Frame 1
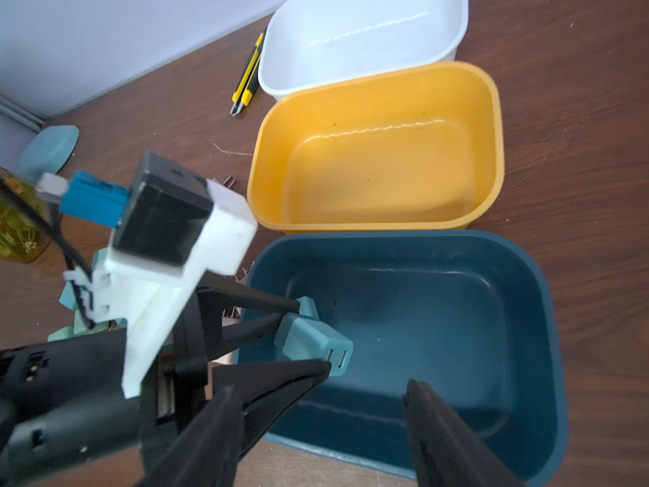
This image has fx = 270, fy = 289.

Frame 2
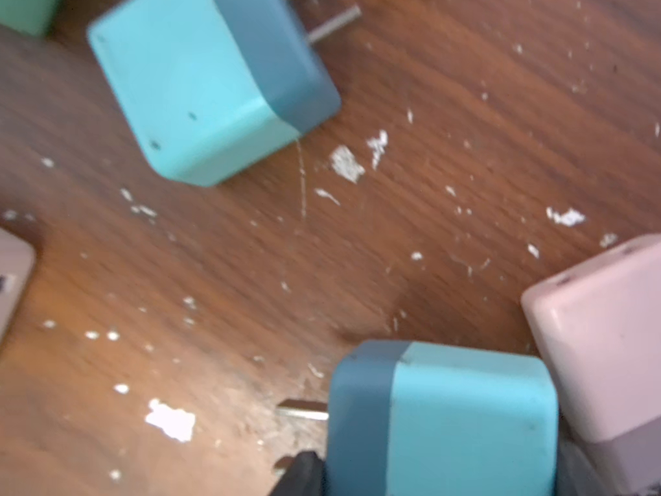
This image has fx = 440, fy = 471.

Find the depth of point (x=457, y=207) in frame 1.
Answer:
29.1 cm
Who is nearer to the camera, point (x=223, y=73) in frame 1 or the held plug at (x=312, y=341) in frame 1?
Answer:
the held plug at (x=312, y=341) in frame 1
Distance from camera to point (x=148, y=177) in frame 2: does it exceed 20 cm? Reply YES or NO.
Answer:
NO
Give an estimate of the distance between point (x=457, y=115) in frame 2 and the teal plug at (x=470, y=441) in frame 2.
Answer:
8.5 cm
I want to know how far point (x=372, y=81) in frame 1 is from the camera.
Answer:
29.0 cm
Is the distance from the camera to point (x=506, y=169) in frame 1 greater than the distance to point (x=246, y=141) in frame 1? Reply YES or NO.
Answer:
NO
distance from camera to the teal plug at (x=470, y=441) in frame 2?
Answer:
9.0 cm
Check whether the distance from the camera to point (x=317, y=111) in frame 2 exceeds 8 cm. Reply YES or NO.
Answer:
YES
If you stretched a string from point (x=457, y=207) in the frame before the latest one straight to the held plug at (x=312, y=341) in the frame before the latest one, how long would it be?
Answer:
20.3 cm
